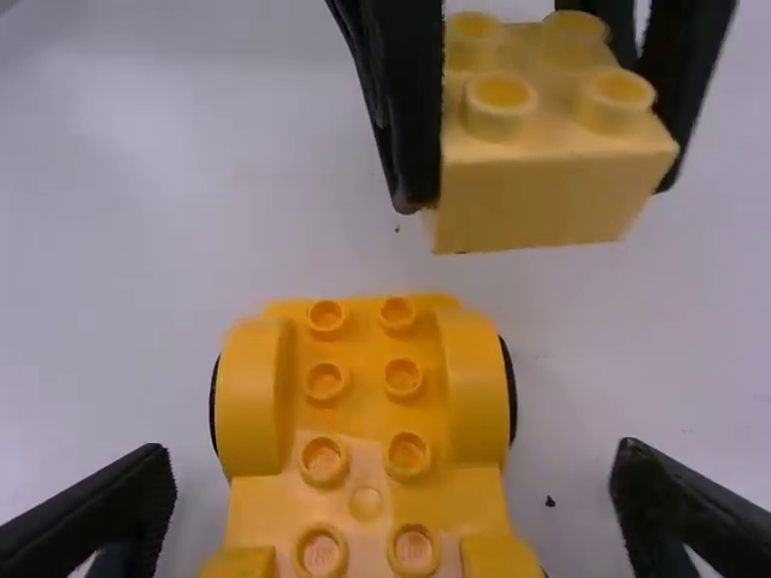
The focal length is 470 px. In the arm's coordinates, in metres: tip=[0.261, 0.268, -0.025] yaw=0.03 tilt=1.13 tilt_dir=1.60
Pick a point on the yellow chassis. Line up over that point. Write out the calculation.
Yellow chassis: at (362, 373)
Where the gripper would land: (390, 467)
Offset right in the image ≈ -0.005 m
Offset up in the image ≈ 0.018 m
Image right, in the arm's axes = (cos(yaw), sin(yaw)) = (cos(0.03), sin(0.03)) = (1.000, 0.030)
Image up, in the arm's axes = (-sin(yaw), cos(yaw)) = (-0.030, 1.000)
Move = offset right × image right + offset up × image up = -0.005 × (1.000, 0.030) + 0.018 × (-0.030, 1.000) = (-0.006, 0.018) m
Goal = tip + move = (0.261, 0.268) + (-0.006, 0.018) = (0.255, 0.286) m
Distance to move = √((-0.006)² + 0.018²) = 0.019 m
Lined up before moving (within 0.02 m)? 0.019 < 0.02, so yes
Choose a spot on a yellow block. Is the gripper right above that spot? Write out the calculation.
Yellow block: at (541, 169)
Where the gripper would land: (390, 467)
Offset right in the image ≈ 0.021 m
Offset up in the image ≈ 0.020 m
Image right, in the arm's axes = (cos(yaw), sin(yaw)) = (cos(0.03), sin(0.03)) = (1.000, 0.030)
Image up, in the arm's axes = (-sin(yaw), cos(yaw)) = (-0.030, 1.000)
Move = offset right × image right + offset up × image up = 0.021 × (1.000, 0.030) + 0.020 × (-0.030, 1.000) = (0.020, 0.021) m
Goal = tip + move = (0.261, 0.268) + (0.020, 0.021) = (0.281, 0.289) m
Distance to move = √(0.020² + 0.021²) = 0.029 m
Lined up (within 0.02 m)? 0.029 ≥ 0.02, so no
